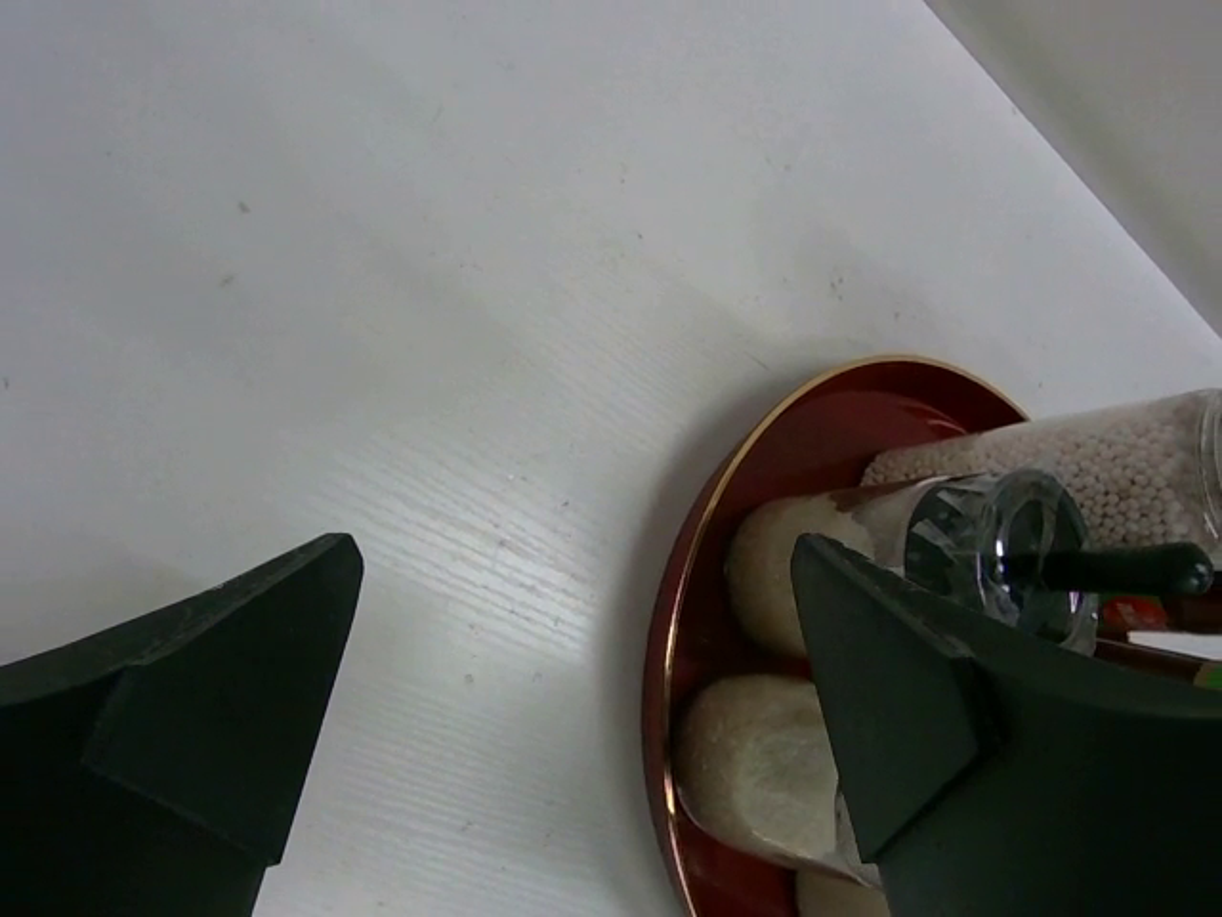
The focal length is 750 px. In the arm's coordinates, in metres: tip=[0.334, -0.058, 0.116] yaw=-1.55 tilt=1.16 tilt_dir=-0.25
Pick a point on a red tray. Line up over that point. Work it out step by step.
Red tray: at (871, 405)
Where the gripper would land: (413, 578)
Error right in the image ≈ 0.212 m
Error up in the image ≈ 0.085 m
Image right, in the arm's axes = (cos(yaw), sin(yaw)) = (cos(-1.55), sin(-1.55)) = (0.021, -1.000)
Image up, in the arm's axes = (-sin(yaw), cos(yaw)) = (1.000, 0.021)
Move = error right × image right + error up × image up = 0.212 × (0.021, -1.000) + 0.085 × (1.000, 0.021) = (0.089, -0.210) m
New position = tip + move = (0.334, -0.058) + (0.089, -0.210) = (0.423, -0.268) m
Distance to move = √(0.089² + (-0.210)²) = 0.228 m
Lined up before the move (within 0.02 m)? 0.228 ≥ 0.02, so no
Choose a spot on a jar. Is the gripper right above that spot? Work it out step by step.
Jar: at (1138, 467)
Where the gripper would land: (413, 578)
Error right in the image ≈ 0.195 m
Error up in the image ≈ 0.033 m
Image right, in the arm's axes = (cos(yaw), sin(yaw)) = (cos(-1.55), sin(-1.55)) = (0.021, -1.000)
Image up, in the arm's axes = (-sin(yaw), cos(yaw)) = (1.000, 0.021)
Move = error right × image right + error up × image up = 0.195 × (0.021, -1.000) + 0.033 × (1.000, 0.021) = (0.037, -0.194) m
New position = tip + move = (0.334, -0.058) + (0.037, -0.194) = (0.371, -0.252) m
Distance to move = √(0.037² + (-0.194)²) = 0.197 m
Lined up (within 0.02 m)? 0.197 ≥ 0.02, so no
